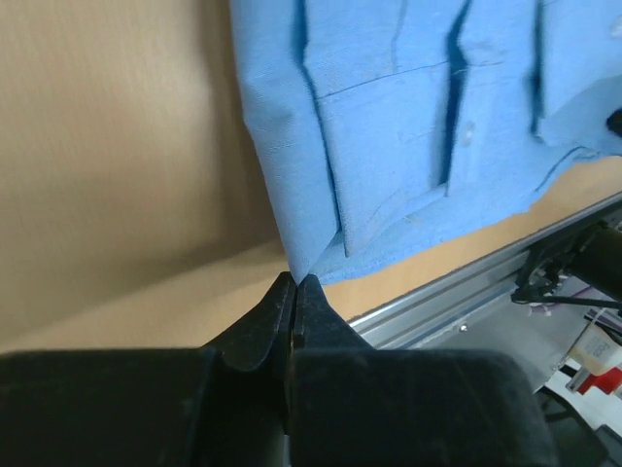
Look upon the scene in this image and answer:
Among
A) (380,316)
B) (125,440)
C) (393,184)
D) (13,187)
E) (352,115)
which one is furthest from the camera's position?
(380,316)

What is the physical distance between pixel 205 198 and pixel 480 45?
126mm

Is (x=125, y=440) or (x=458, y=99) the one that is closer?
(x=125, y=440)

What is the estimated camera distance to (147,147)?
0.11 metres

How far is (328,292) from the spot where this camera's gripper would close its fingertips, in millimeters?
62

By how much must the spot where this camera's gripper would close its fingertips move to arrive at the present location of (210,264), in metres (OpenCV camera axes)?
(-0.036, -0.006, 0.003)

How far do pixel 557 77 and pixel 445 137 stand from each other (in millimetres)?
77

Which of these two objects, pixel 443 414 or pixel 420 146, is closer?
pixel 443 414

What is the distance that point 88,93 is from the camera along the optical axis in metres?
0.10

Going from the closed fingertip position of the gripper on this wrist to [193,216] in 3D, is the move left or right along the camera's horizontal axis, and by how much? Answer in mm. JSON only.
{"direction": "left", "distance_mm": 37}

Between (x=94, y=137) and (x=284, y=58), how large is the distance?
5.8 centimetres

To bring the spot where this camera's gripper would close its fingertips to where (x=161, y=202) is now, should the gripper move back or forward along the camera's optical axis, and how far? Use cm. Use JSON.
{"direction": "back", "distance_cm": 2.3}

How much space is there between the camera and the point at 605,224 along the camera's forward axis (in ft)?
1.28

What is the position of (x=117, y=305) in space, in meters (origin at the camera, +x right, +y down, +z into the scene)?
(-0.072, 0.025, 0.138)

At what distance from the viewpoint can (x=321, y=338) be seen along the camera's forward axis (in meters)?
0.08

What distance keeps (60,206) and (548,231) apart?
1.251 feet

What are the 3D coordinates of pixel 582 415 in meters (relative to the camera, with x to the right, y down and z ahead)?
(1.538, 1.010, 2.151)

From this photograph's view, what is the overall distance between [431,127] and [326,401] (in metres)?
0.15

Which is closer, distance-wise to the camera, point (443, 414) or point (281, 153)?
point (443, 414)

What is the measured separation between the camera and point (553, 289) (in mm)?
401

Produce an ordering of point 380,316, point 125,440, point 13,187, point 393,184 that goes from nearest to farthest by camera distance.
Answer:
point 125,440 → point 13,187 → point 393,184 → point 380,316

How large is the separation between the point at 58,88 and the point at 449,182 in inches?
6.15

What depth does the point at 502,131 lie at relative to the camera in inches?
7.73

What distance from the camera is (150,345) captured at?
0.515 feet

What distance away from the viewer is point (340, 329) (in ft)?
0.29

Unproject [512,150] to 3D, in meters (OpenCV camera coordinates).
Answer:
(0.112, -0.050, 0.212)

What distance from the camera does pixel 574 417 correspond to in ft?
6.63
